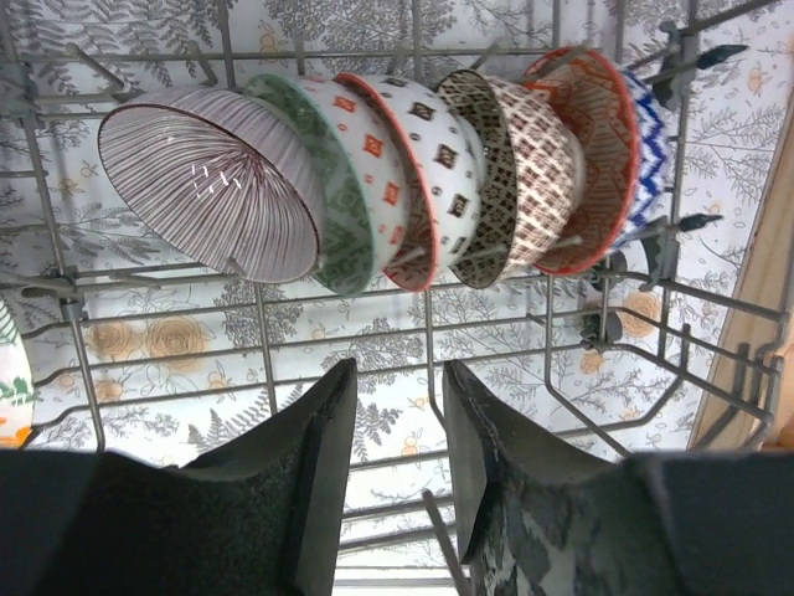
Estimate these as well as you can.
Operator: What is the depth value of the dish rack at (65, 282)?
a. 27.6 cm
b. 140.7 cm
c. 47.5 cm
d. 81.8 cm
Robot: a
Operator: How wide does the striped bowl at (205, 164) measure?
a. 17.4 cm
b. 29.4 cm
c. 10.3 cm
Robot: c
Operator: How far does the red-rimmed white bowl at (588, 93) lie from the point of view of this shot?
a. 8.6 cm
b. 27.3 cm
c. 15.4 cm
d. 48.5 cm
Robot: b
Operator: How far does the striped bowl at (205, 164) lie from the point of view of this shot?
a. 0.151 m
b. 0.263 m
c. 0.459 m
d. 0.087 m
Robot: b
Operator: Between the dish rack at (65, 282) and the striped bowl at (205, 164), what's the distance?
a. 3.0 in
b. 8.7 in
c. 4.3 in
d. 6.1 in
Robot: c
